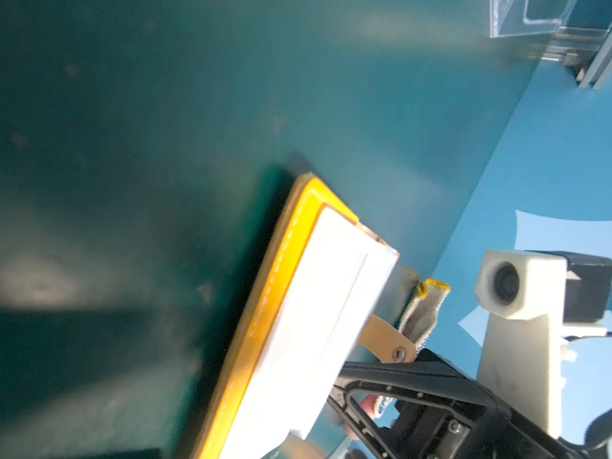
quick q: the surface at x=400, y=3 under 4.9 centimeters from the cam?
No.
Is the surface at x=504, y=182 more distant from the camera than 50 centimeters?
Yes.
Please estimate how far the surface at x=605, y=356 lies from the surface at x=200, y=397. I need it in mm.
738 millimeters.
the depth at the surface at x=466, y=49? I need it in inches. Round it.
8 inches.
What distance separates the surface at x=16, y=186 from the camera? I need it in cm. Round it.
4 centimeters.
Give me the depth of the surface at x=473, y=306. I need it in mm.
682 millimeters.
